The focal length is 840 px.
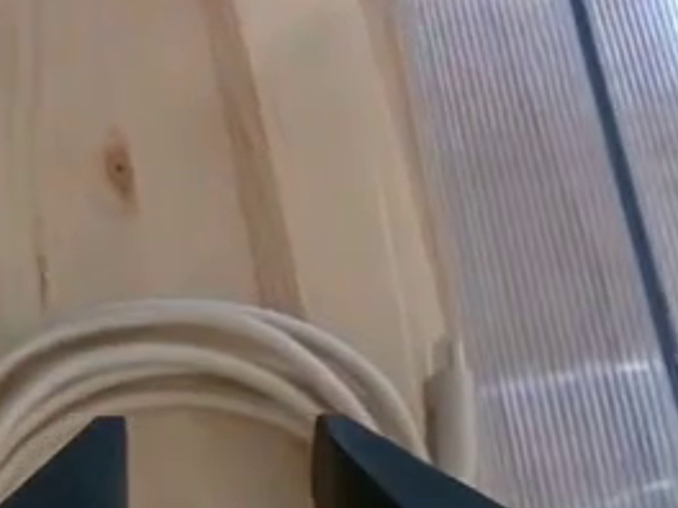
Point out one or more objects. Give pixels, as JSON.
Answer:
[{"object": "cream cable coil", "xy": [165, 375]}, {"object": "clear rectangular bin", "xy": [627, 247]}]

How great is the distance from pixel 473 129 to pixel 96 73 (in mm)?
125

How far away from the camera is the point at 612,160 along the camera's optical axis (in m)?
0.310

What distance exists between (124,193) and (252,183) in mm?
40

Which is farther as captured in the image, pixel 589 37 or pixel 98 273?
pixel 589 37

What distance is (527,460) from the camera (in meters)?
0.261

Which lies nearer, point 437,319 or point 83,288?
point 83,288

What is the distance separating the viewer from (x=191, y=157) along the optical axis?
259mm

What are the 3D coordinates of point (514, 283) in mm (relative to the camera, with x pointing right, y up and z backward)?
(53, -10, -280)

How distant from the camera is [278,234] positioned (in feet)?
0.854

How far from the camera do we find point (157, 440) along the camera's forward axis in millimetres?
227

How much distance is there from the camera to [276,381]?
243 millimetres

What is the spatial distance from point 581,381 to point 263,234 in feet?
0.355

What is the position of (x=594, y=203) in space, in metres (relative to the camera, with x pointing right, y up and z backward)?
(0.082, 0.016, -0.301)

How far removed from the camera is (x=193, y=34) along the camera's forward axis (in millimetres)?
274

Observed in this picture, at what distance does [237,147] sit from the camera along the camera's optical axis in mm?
266

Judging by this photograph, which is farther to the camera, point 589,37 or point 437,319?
point 589,37
